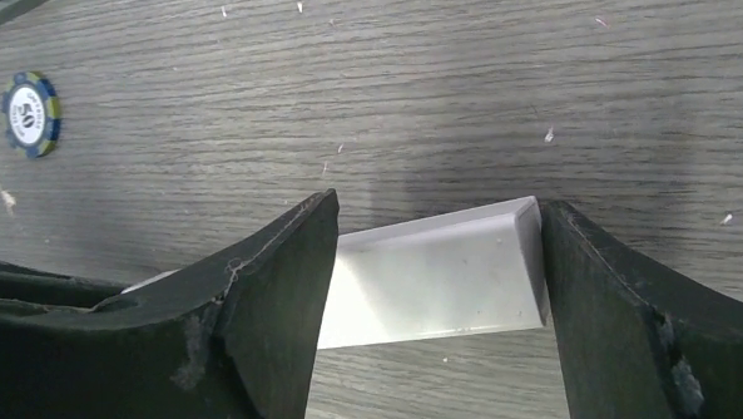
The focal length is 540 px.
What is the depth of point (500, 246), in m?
0.133
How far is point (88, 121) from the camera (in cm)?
23.4
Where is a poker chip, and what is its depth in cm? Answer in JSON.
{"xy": [30, 109], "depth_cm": 24.5}
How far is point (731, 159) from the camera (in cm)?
13.4
